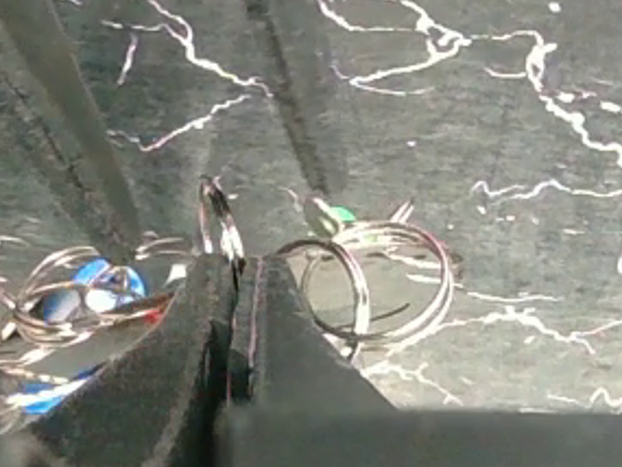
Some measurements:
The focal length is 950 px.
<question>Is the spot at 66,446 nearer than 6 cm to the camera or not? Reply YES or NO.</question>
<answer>NO</answer>
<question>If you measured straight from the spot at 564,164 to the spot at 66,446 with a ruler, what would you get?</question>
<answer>~24.7 cm</answer>
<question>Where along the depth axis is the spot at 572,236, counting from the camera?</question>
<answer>~29.4 cm</answer>
